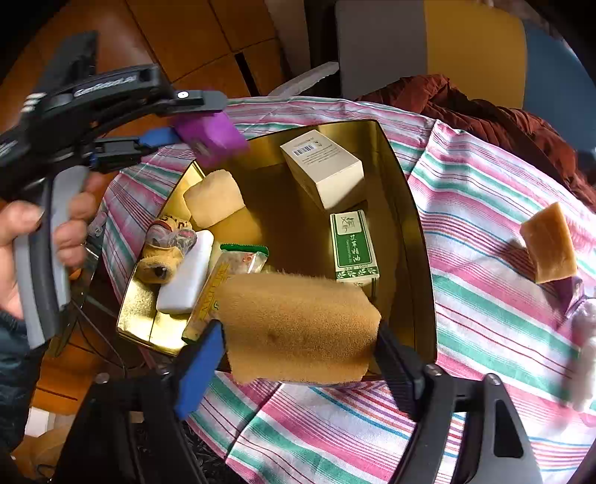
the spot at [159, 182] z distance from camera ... 43.0 centimeters
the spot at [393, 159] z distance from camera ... 19.4 centimeters
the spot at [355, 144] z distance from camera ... 26.7 centimeters
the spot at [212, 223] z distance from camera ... 27.7 centimeters
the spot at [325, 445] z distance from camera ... 13.0 centimeters
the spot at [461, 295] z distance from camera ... 16.1 centimeters
